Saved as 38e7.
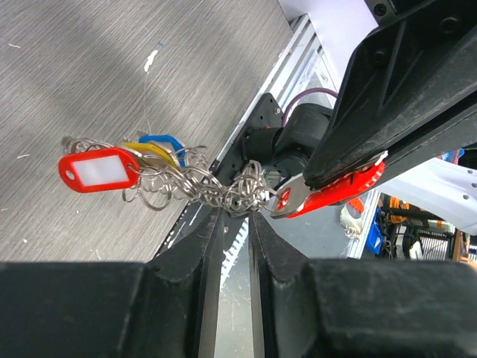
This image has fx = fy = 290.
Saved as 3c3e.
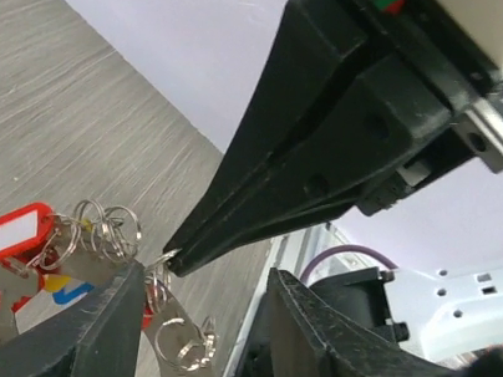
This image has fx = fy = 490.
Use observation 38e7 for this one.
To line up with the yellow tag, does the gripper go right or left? left
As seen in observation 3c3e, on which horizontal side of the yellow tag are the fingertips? right
